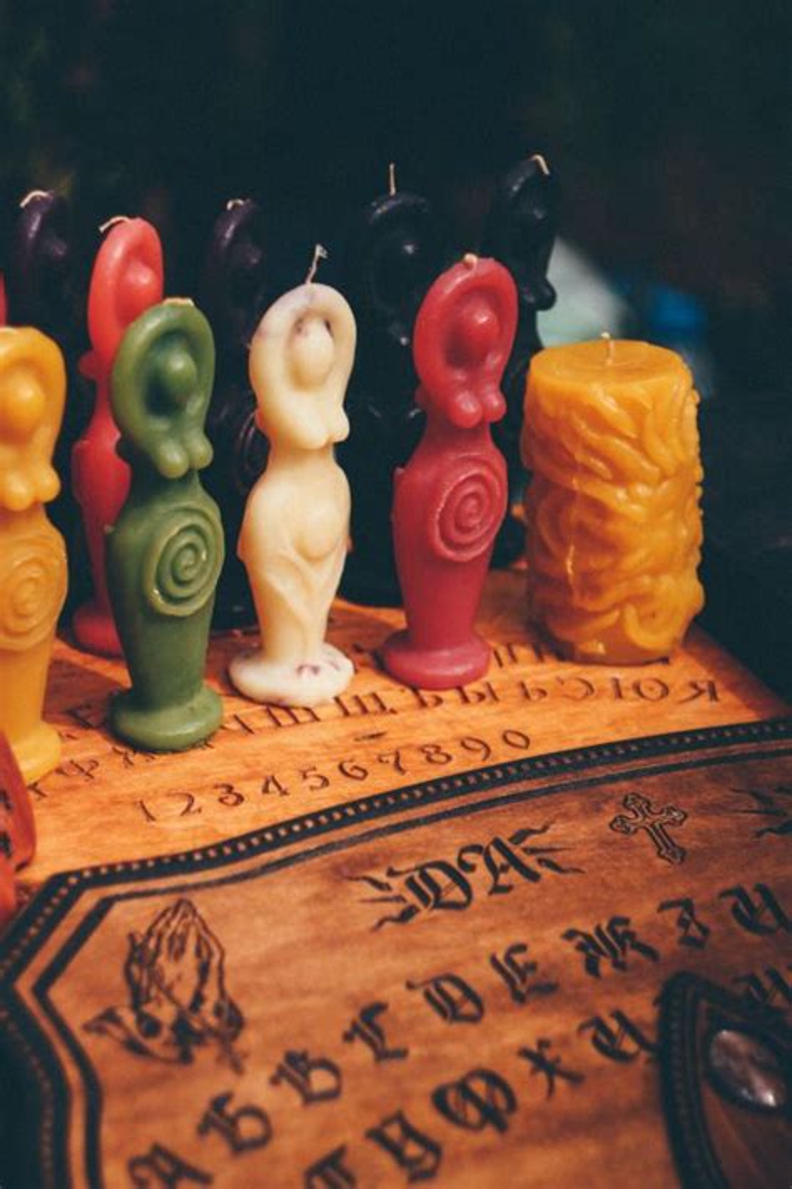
Need to know if pixel (477,860) is further from the camera than pixel (719,562). (Y/N)
Answer: N
What distance separates the black figure candle located at (381,377) from the goddess-shaped candle located at (299,497), in metres? No need to be exact.
Answer: Approximately 0.06 metres.
Camera-to-green figure candle located at (164,530) range, in metres? No need to be exact.
Answer: About 0.61 metres.
Compute the norm of the vector from the red figure candle located at (453,477) to the green figure candle located at (164,530). Measure in metres. No need to be exact.
Answer: Best guess: 0.09 metres.
